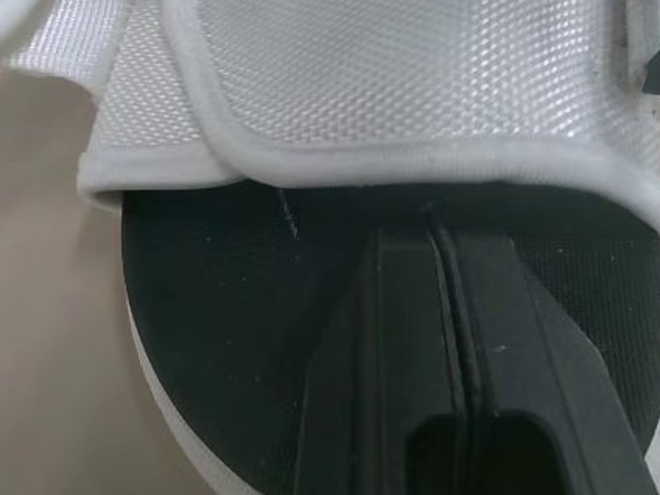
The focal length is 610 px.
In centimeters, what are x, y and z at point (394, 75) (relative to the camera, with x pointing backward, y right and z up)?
(-8.9, 1.0, 2.6)

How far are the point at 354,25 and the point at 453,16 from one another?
0.65 inches

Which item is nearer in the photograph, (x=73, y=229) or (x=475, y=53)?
(x=475, y=53)

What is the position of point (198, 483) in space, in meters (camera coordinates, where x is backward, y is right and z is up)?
(-0.095, -0.019, -0.035)

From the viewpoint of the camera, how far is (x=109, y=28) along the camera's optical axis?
0.11 m

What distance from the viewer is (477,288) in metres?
0.07

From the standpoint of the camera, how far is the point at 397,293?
0.220 feet

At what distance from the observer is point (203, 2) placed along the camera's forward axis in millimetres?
113

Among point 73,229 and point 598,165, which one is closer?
point 598,165

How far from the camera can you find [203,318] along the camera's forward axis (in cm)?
10.2

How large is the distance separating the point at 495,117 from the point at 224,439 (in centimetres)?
6.1

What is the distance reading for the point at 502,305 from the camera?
0.212 feet

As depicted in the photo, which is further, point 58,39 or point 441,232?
point 58,39

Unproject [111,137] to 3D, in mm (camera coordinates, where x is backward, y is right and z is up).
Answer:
(-112, -39, 20)

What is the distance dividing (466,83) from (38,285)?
3.47 inches

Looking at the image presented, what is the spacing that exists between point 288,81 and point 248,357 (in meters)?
0.04

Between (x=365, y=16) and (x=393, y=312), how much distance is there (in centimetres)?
5.5

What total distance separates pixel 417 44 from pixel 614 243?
43 millimetres

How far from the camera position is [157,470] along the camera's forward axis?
0.320 feet

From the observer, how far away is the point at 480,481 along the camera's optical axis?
0.06m

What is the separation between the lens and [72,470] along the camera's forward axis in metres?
0.10
